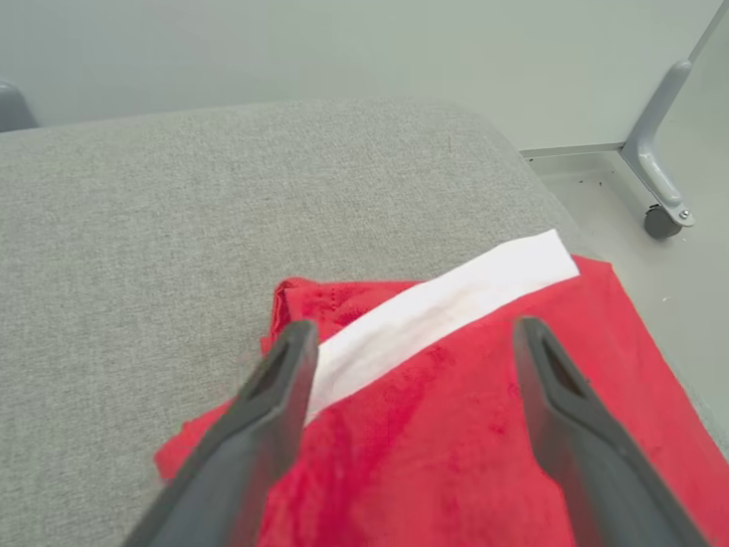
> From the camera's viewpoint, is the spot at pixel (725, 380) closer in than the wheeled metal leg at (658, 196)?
Yes.
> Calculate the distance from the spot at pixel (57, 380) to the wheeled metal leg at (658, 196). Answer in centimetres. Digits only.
106.8
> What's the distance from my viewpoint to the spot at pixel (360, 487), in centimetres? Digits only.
15.7
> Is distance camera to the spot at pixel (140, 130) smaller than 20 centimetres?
No.
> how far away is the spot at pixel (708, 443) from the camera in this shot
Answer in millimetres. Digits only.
223
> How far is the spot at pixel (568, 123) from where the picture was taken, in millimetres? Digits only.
888
